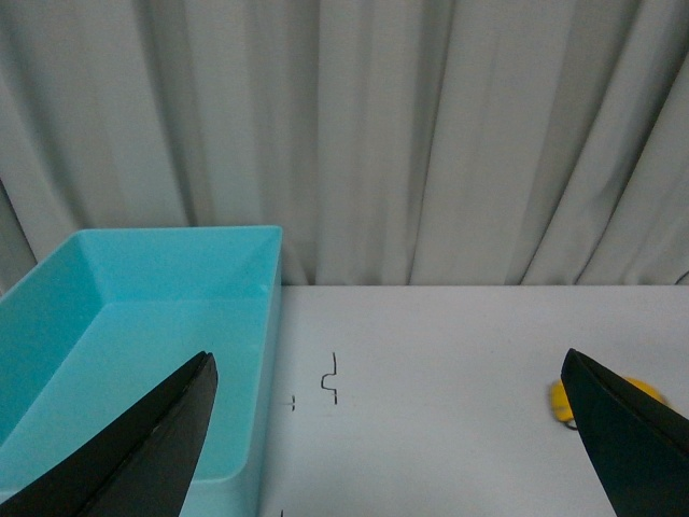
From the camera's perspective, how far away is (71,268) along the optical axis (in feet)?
1.559

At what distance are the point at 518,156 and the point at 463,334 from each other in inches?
8.29

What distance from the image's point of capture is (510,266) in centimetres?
57.7

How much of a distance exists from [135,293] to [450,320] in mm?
392

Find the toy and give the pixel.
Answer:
(559, 400)

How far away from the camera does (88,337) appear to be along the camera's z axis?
0.482 meters

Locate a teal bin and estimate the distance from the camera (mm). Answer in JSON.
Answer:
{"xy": [269, 323], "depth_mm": 383}

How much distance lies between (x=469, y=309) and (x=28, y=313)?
1.581ft

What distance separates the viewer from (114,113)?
0.440 m

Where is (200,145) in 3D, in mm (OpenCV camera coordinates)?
(-159, -132, 474)

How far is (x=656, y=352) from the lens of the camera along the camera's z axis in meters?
0.482

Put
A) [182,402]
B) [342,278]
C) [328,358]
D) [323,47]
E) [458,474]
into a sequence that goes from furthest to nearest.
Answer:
[342,278]
[328,358]
[323,47]
[458,474]
[182,402]

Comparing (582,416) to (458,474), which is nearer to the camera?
(582,416)

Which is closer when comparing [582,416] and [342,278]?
[582,416]

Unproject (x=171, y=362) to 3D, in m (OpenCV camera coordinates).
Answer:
(-0.182, 0.103, 0.453)

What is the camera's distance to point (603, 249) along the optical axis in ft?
1.832

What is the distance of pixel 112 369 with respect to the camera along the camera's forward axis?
0.443m

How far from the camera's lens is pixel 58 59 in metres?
0.421

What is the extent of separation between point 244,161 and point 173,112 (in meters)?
0.088
